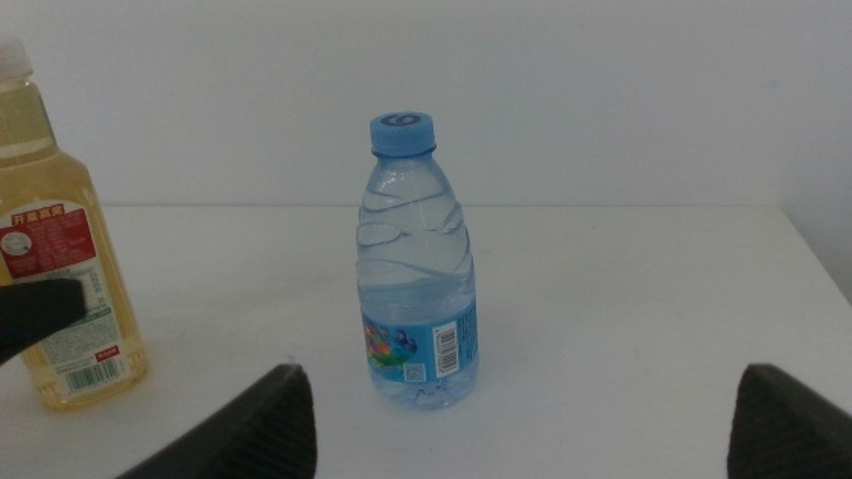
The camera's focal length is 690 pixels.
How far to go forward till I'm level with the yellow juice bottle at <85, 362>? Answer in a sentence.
Ignoring sideways offset, the yellow juice bottle at <85, 362> is ahead of the fingertips along the approach axis by 24.1 cm.

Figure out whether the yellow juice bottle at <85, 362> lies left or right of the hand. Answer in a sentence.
In the photo, the yellow juice bottle at <85, 362> is found to the left of the gripper.

